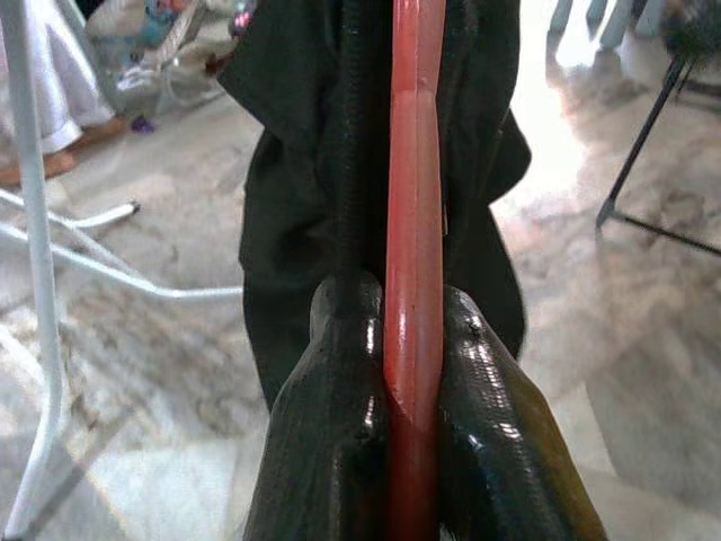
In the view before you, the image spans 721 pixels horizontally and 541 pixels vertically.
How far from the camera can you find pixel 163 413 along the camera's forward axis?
838mm

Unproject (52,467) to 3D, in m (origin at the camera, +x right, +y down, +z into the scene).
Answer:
(-0.536, 0.336, 0.777)

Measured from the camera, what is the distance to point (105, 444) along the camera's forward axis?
0.80 m

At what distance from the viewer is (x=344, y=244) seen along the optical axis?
9.2 centimetres

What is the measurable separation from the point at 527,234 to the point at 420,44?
1110mm

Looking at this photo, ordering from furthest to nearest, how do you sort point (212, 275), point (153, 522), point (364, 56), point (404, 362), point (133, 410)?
point (212, 275), point (133, 410), point (153, 522), point (364, 56), point (404, 362)

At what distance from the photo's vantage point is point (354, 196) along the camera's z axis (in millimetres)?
94

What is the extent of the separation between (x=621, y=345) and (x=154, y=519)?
2.938ft

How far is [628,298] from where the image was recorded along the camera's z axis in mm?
988

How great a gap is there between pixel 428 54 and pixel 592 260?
43.42 inches

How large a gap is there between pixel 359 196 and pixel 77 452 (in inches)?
36.41

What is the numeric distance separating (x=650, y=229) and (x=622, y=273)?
6.17 inches

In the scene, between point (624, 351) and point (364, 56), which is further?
point (624, 351)

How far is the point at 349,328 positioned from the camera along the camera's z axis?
68 millimetres

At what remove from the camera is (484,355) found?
0.06 meters

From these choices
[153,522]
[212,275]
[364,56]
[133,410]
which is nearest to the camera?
[364,56]

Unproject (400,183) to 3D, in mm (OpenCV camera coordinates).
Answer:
(5, -14, 74)

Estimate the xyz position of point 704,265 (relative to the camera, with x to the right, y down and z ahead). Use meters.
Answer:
(0.768, -0.010, 1.044)

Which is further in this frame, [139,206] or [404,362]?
[139,206]

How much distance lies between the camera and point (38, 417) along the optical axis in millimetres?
830

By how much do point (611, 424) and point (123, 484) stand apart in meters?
0.84

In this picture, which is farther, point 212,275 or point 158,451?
point 212,275

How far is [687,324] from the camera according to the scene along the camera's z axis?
94.3 cm
